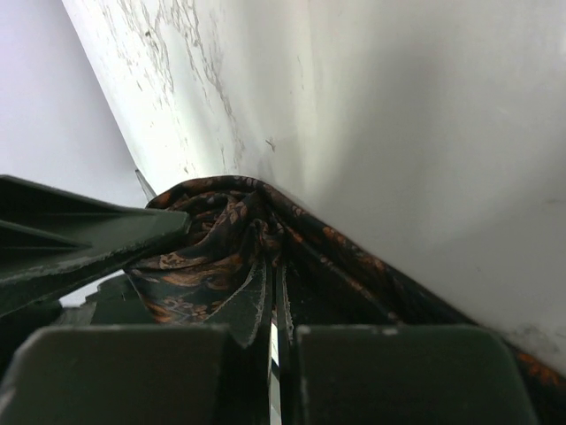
Which lies at a shorter distance from the camera: the surface at (62, 314) or the surface at (252, 322)?

surface at (252, 322)

Please tell me the depth of the surface at (233, 137) as seen from the camera. Answer in cm. Just the number.

15.0

the depth at the surface at (26, 255), in cm? Just the number.

11.8

Need to know the nearer one: the surface at (74, 280) or the surface at (386, 128).

surface at (386, 128)

Report the depth value at the surface at (279, 236). Answer in cm. Just the number.

13.3

